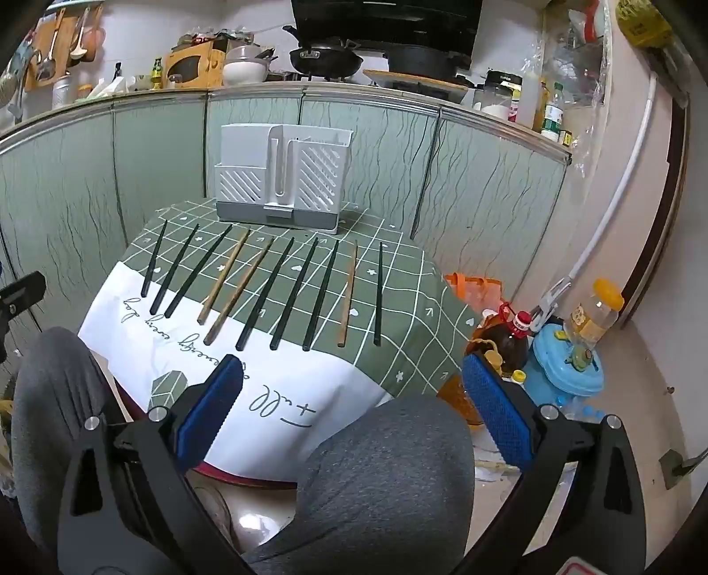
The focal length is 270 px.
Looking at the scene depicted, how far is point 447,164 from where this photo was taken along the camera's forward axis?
728 mm

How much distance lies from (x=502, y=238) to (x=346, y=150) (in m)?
0.64

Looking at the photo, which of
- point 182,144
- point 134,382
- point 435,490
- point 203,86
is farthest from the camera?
point 203,86

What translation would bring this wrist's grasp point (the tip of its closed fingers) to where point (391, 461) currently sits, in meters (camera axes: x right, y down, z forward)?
(0.030, 0.100, 0.044)

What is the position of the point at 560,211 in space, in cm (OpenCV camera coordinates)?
(65.0, -22.3, 63.8)

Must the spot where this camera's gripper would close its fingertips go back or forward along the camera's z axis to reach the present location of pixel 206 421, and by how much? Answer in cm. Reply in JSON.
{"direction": "back", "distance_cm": 5.6}

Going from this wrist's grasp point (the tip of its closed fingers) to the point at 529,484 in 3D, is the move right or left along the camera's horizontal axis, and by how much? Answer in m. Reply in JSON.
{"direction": "right", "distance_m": 0.042}

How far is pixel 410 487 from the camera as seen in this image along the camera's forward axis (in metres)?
0.15

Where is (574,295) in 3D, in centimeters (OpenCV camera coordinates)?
(67.3, 3.7, 61.8)

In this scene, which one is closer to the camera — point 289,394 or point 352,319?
point 289,394

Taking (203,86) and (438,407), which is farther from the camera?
(203,86)

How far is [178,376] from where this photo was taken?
208 millimetres

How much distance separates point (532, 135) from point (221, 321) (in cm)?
90.4

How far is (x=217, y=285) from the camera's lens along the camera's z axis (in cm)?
31.5

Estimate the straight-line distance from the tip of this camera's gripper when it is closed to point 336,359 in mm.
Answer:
139

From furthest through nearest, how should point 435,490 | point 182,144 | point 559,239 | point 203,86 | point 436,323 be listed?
point 203,86, point 182,144, point 559,239, point 436,323, point 435,490

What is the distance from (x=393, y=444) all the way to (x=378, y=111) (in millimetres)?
840

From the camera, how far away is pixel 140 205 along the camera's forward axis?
2.386ft

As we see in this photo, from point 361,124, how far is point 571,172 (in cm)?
68.6

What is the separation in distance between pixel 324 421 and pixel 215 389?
0.18 metres

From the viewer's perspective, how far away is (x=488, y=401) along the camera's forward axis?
0.281ft

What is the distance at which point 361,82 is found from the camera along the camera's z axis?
1.11 meters

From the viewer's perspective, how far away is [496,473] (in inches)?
20.74

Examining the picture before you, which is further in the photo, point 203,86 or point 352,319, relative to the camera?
point 203,86

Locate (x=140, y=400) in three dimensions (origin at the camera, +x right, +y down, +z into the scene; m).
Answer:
(-0.211, 0.118, 0.193)

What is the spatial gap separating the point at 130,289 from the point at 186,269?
9.2 cm

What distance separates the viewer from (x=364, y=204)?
89.1 cm
